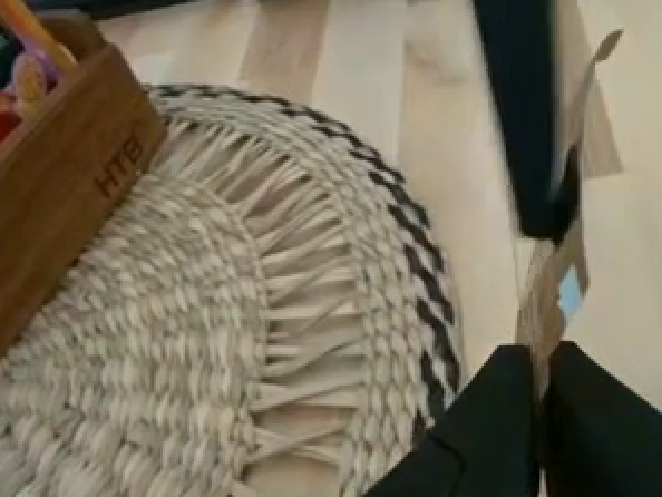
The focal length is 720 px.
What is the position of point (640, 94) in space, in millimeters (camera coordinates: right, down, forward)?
(126, -63, 278)

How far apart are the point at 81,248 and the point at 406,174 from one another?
131mm

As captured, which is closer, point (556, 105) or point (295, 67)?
point (556, 105)

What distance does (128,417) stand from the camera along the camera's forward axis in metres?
0.245

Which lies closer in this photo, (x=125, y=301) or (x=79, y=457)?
(x=79, y=457)

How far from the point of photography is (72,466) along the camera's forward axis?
239 mm

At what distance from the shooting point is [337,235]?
0.885ft

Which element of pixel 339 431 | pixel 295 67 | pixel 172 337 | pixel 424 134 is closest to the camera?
pixel 339 431

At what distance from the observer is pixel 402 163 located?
294 mm

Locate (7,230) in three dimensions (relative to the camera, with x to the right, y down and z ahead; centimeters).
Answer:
(-11.1, -0.6, 28.1)

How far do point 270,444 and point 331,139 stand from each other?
0.140 m

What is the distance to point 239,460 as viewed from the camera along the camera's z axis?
0.219 meters

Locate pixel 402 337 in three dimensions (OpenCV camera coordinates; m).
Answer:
(0.023, 0.028, 0.229)

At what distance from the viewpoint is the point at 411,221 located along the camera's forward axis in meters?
0.263

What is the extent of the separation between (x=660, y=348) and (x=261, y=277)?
0.140 m

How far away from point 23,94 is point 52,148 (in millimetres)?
26

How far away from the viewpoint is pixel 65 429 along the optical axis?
0.250 m

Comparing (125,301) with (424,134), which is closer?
(125,301)

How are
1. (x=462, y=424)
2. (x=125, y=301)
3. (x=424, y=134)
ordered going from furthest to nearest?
(x=424, y=134)
(x=125, y=301)
(x=462, y=424)

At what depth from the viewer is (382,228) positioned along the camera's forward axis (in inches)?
10.41

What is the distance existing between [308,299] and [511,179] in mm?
169

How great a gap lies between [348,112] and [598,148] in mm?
117

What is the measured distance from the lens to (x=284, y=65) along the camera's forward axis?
0.376 m
